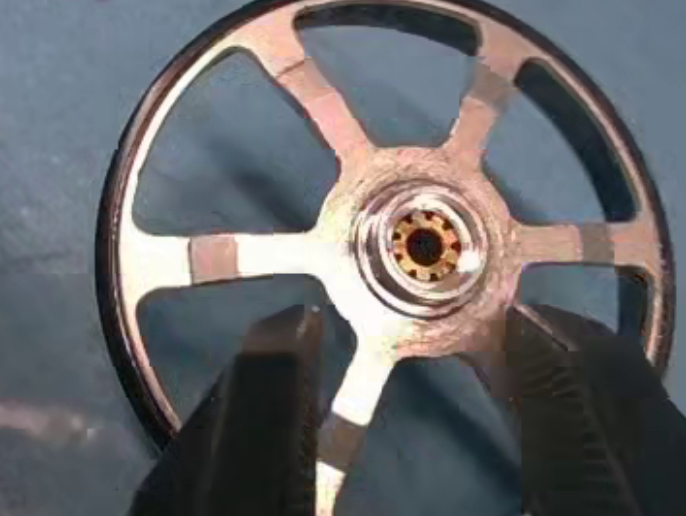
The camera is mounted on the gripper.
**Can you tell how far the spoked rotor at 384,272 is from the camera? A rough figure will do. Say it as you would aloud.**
ten centimetres

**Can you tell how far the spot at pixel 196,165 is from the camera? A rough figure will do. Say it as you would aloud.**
fourteen centimetres

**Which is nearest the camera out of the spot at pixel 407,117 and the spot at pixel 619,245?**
the spot at pixel 619,245

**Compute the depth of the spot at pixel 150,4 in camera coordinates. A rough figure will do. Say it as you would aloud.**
fifteen centimetres

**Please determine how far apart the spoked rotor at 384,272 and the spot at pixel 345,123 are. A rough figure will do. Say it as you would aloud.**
two centimetres

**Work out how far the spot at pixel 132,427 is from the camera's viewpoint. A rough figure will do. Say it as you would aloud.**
eleven centimetres

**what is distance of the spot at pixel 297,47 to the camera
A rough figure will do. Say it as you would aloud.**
eleven centimetres

